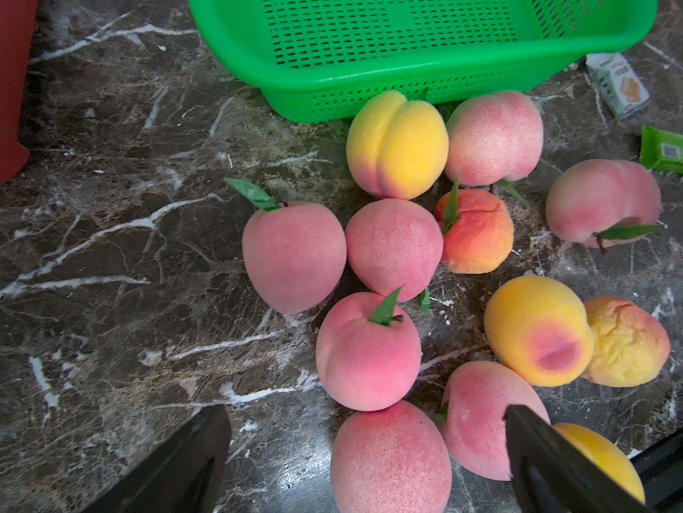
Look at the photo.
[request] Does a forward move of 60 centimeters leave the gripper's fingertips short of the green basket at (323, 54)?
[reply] No
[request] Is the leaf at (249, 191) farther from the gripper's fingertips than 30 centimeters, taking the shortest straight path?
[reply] No
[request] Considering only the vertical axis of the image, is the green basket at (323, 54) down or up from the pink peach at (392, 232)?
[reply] Up
